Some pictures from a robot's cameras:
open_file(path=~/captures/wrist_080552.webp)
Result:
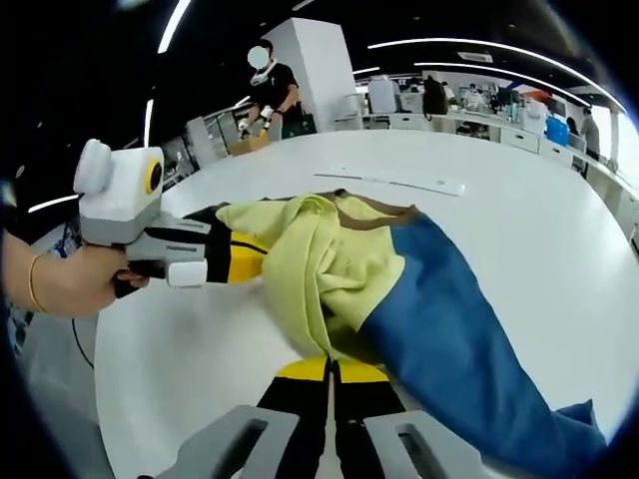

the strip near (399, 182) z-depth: 0.322m
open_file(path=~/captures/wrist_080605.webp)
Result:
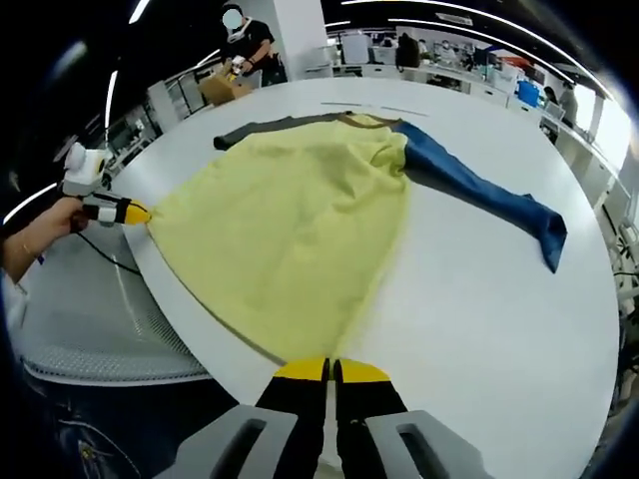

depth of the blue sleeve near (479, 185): 0.199m
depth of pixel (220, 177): 0.277m
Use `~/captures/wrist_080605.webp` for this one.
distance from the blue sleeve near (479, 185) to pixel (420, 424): 0.261m
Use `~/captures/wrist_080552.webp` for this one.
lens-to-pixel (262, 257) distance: 0.168m
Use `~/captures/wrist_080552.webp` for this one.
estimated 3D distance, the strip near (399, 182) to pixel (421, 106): 2.044m
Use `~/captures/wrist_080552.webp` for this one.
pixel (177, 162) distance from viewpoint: 4.027m
